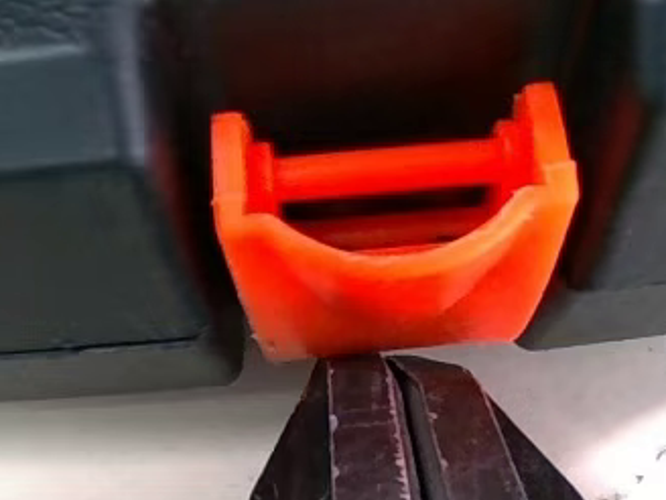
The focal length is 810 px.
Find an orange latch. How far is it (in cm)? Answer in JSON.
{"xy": [364, 271], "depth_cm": 6.1}
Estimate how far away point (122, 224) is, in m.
0.061
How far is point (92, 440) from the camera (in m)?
0.108
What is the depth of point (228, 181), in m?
0.060
